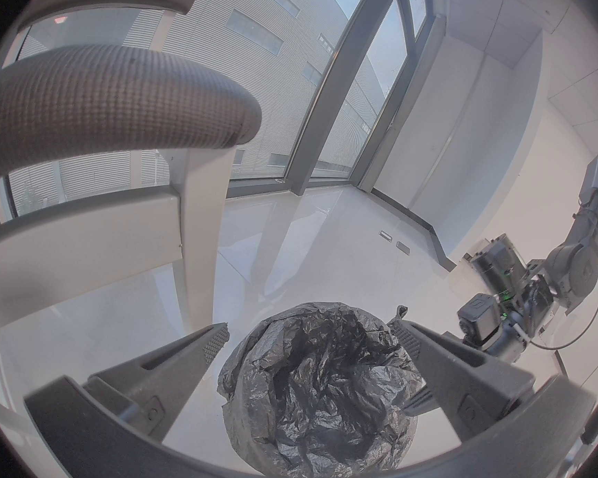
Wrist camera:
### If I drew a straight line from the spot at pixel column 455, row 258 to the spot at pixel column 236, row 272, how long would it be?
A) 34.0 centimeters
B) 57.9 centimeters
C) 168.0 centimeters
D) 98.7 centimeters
C

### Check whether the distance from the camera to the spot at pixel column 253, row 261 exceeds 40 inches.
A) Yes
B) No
B

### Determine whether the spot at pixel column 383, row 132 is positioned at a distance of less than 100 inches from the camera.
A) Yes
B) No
A

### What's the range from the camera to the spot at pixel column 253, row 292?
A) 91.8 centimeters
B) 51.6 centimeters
B

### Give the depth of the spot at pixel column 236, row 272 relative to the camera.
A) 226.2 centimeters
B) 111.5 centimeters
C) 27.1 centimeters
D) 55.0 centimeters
D

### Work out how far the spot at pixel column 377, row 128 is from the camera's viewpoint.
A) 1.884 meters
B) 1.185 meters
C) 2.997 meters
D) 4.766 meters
A

